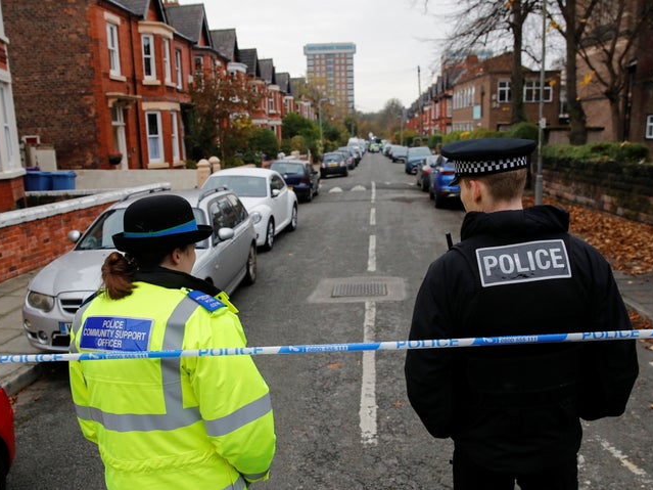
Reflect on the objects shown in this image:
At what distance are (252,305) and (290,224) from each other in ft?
22.8

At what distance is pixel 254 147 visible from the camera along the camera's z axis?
130 ft

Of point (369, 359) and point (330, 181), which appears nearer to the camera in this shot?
point (369, 359)

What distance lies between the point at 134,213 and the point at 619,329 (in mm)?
1956

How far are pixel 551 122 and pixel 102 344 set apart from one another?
194ft

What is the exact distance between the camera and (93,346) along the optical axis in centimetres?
217

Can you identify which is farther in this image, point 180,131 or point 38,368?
point 180,131

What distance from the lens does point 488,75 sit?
53758 millimetres

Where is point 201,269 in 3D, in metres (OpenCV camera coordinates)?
(-1.55, 0.30, 7.13)

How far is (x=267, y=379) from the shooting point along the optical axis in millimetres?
5873

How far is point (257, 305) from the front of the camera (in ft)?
28.4

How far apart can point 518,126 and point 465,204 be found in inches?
896

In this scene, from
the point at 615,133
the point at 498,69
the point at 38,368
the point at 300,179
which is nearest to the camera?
the point at 38,368

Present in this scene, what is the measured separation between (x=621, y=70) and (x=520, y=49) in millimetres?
7812

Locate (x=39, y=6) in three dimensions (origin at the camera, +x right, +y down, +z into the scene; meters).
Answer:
(-11.00, -9.12, 22.15)

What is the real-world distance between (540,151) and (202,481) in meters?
19.1

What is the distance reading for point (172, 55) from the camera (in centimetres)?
2896

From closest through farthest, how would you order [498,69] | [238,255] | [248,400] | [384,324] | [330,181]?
[248,400] → [384,324] → [238,255] → [330,181] → [498,69]

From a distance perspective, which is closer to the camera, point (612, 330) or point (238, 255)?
point (612, 330)

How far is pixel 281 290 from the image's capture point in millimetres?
9533

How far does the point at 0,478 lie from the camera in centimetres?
374

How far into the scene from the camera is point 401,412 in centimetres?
507

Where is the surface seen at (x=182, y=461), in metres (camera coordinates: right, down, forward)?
(-0.52, 0.78, 2.07)
